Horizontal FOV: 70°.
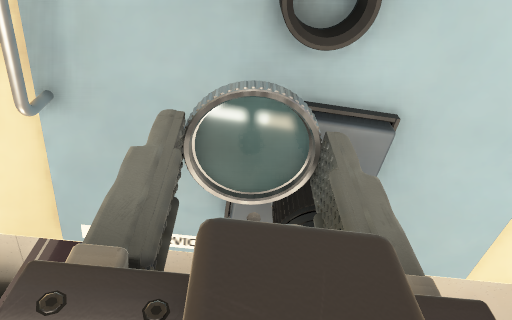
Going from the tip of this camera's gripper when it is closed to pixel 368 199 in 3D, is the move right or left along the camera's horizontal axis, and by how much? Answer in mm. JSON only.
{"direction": "right", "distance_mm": 38}

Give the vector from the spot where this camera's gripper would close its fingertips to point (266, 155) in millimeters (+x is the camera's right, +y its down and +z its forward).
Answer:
(6, 3, 0)

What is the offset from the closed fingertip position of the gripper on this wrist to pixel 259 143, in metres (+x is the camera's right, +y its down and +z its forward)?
(0.003, -0.002, -0.004)

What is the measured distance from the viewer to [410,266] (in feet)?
0.32

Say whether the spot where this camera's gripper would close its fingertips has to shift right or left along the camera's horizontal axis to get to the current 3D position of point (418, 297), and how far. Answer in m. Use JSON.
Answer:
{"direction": "right", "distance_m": 0.036}

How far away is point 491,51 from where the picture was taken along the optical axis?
253 millimetres

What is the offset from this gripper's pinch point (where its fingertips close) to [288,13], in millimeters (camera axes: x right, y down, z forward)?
(21, -81, 55)

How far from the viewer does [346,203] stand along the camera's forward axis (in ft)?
0.38

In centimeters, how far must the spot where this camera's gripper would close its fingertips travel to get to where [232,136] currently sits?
1.1

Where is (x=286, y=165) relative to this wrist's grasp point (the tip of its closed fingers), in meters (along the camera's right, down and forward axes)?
(0.015, 0.007, 0.003)

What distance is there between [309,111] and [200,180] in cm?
5.6

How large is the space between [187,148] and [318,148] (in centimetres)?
5.4

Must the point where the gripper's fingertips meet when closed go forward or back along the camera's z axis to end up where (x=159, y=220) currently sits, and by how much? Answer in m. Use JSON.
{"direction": "back", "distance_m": 0.061}

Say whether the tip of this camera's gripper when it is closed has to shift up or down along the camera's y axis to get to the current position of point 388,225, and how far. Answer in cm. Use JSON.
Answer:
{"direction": "down", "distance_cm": 2.4}

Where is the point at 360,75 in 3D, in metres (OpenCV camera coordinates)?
(0.075, -0.061, 0.262)

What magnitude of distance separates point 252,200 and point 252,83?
5.6cm

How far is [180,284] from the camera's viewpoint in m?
0.07

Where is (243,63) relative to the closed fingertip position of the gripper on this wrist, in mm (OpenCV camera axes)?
(-7, -63, 97)

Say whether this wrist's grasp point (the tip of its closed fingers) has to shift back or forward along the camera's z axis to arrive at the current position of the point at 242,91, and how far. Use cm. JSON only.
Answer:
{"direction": "back", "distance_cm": 2.2}

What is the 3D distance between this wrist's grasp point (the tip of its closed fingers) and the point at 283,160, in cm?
1.5
